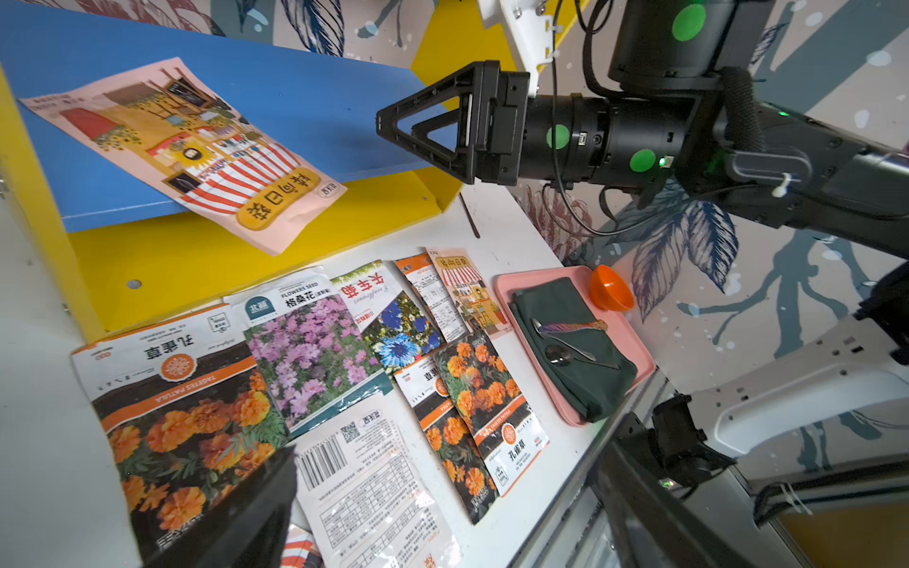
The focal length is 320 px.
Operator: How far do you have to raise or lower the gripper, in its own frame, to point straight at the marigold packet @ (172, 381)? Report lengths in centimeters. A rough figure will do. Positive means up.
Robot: -11
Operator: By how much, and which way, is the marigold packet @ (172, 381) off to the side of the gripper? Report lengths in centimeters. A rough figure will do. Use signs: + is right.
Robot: -24
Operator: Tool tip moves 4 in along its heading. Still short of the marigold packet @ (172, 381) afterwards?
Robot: Yep.
